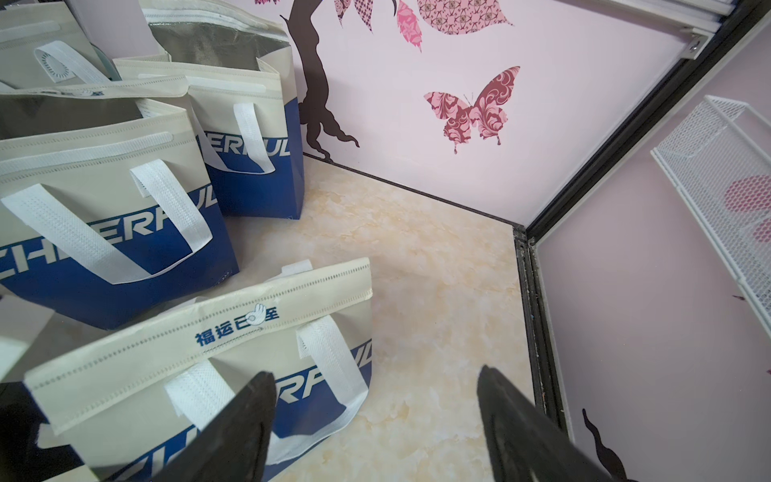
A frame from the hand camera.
How far is the takeout bag located at <290, 327> beyond where the jaws currently end, along the gripper axis (centimeters)? -> Something like 8.9 cm.
what's the side-to-side gap from the fingers to the takeout bag located at <290, 327>
Give it in centimeters. -> Around 6.6 cm to the left.
